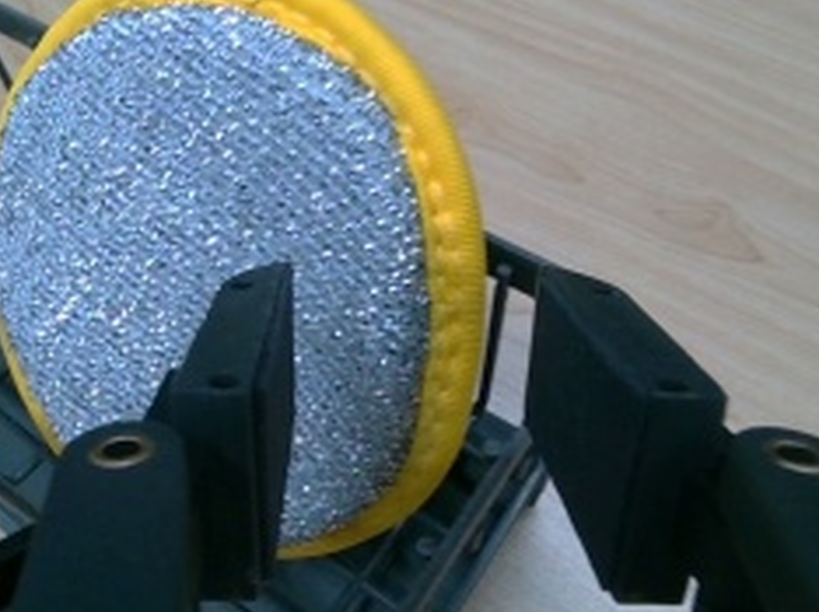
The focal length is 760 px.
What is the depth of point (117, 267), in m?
0.146
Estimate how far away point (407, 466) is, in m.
0.135
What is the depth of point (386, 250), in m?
0.122
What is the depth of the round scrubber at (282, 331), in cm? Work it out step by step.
Actual size ≈ 11.5 cm
Edges: (68, 13), (406, 515)
Size in pixels = sqrt((406 - 68)^2 + (515 - 13)^2) = 605 px
Distance = focal length * actual size / size in pixels = 760 * 11.5 / 605 = 14.4 cm
